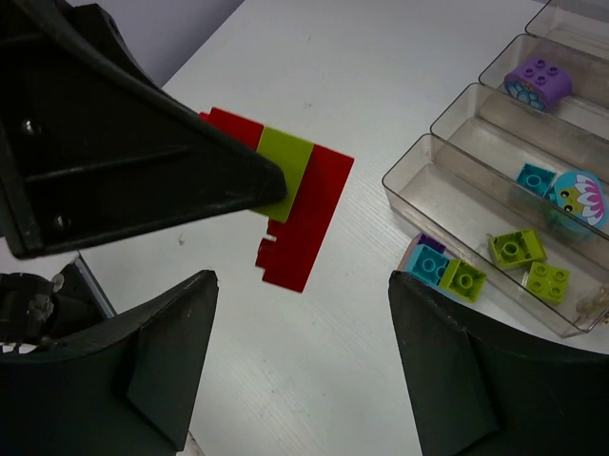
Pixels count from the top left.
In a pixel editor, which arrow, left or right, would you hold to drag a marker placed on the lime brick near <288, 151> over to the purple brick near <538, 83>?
Right.
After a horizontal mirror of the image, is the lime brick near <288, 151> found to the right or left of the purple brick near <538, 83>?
Right.
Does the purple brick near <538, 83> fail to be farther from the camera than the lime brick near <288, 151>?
No.
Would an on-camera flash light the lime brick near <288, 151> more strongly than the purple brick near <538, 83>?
Yes.
